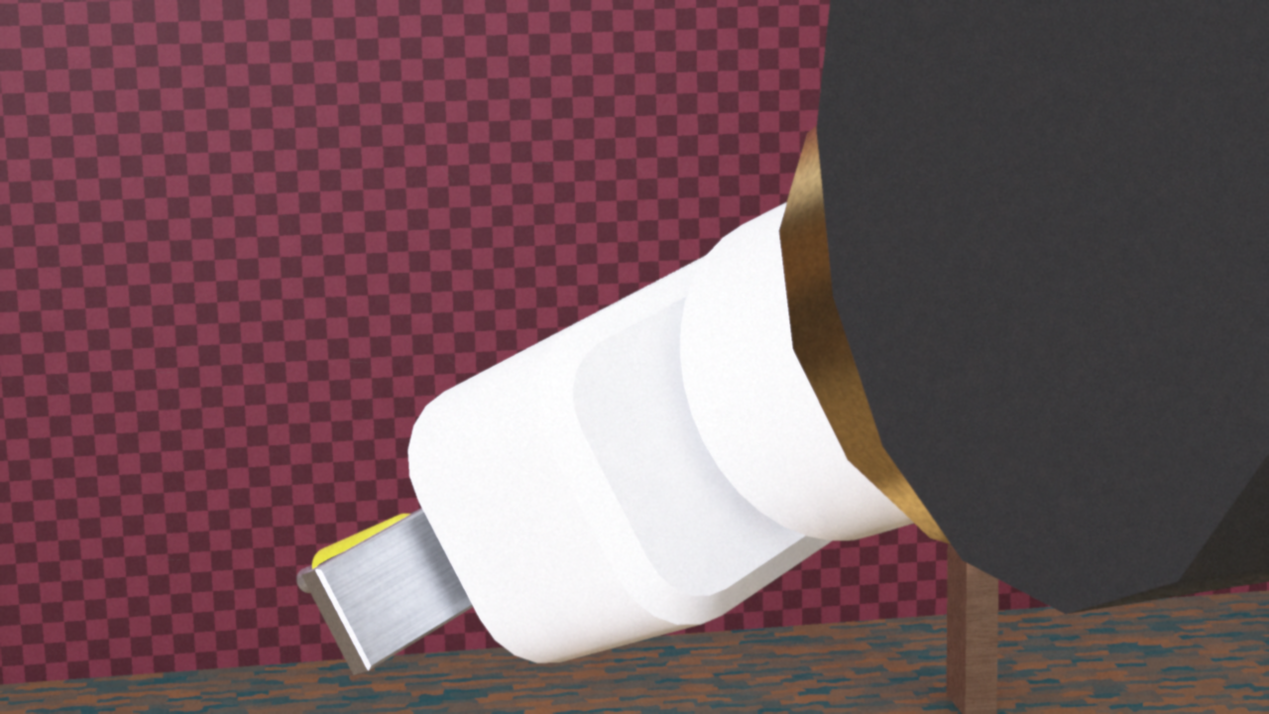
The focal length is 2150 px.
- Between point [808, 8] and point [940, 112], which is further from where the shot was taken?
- That's point [808, 8].
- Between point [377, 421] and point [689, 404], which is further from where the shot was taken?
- That's point [377, 421].
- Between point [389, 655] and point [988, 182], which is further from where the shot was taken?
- That's point [389, 655].
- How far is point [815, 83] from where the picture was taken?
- The camera is 3830 mm from point [815, 83].
